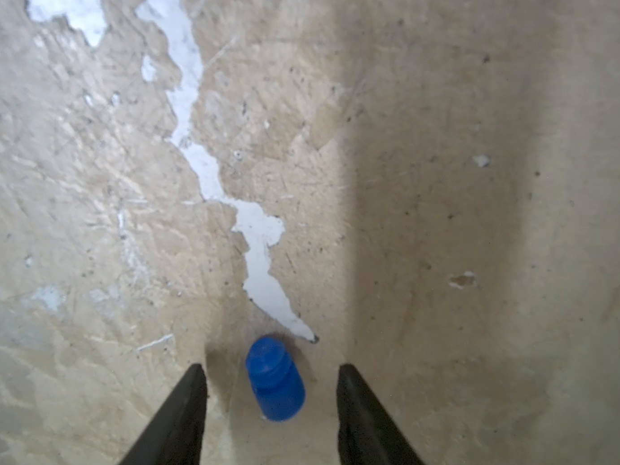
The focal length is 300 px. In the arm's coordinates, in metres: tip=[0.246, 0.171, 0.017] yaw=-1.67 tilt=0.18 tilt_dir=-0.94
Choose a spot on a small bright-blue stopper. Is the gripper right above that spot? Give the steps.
Small bright-blue stopper: at (274, 380)
Where the gripper would land: (272, 382)
Error right in the image ≈ 0.001 m
Error up in the image ≈ 0.003 m
Image right, in the arm's axes = (cos(yaw), sin(yaw)) = (cos(-1.67), sin(-1.67)) = (-0.099, -0.995)
Image up, in the arm's axes = (-sin(yaw), cos(yaw)) = (0.995, -0.099)
Move = error right * image right + error up * image up = 0.001 * (-0.099, -0.995) + 0.003 * (0.995, -0.099) = (0.003, -0.001) m
Goal = tip + move = (0.246, 0.171) + (0.003, -0.001) = (0.249, 0.170) m
Length of the move = sqrt(0.003^2 + (-0.001)^2) = 0.003 m
Lined up (within 0.02 m)? 0.003 < 0.02, so yes
